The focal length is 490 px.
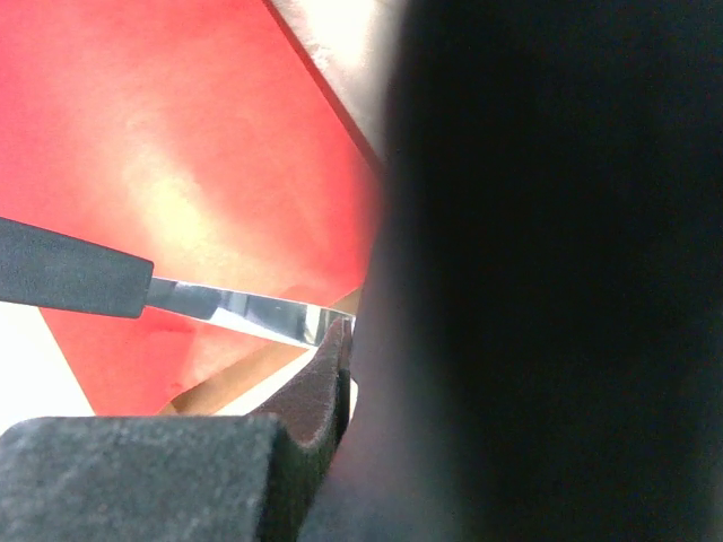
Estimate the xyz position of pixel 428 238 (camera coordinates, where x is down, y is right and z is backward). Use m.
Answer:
(-0.018, 0.038, -0.276)

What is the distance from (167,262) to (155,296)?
0.305ft

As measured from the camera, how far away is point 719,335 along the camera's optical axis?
0.264 metres

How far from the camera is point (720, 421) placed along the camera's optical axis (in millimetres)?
261

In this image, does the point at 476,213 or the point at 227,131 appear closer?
the point at 227,131

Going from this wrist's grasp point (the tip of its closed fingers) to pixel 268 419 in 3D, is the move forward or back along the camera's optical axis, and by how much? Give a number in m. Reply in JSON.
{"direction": "back", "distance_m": 0.113}

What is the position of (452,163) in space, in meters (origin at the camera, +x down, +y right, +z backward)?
(-0.065, 0.055, -0.295)

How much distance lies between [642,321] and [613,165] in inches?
3.61

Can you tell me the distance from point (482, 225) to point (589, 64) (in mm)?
117

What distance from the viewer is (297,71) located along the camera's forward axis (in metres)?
0.261

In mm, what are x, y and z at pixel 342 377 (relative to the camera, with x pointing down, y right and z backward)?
(22, -4, -98)

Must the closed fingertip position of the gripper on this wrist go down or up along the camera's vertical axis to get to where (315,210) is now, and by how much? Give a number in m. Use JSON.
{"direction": "up", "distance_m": 0.048}

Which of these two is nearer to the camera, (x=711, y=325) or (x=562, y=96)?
(x=711, y=325)

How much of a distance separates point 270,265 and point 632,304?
0.204 meters

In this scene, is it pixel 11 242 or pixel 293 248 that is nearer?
pixel 11 242

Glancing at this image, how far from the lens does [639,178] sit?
0.914 feet

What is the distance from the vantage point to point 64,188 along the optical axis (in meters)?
0.276

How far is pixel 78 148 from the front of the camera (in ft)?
0.906

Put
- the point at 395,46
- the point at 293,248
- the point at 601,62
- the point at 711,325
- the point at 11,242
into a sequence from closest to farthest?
1. the point at 11,242
2. the point at 293,248
3. the point at 711,325
4. the point at 601,62
5. the point at 395,46

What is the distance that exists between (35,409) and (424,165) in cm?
36.3

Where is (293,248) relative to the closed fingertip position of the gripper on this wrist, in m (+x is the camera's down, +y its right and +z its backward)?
(-0.029, -0.035, -0.092)

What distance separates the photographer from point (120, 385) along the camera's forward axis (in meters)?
0.260

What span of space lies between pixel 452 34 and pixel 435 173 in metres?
0.097

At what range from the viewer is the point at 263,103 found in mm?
259

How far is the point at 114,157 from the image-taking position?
0.269 m

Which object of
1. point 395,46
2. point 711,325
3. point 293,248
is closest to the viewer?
point 293,248

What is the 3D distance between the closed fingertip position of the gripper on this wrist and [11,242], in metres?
0.104
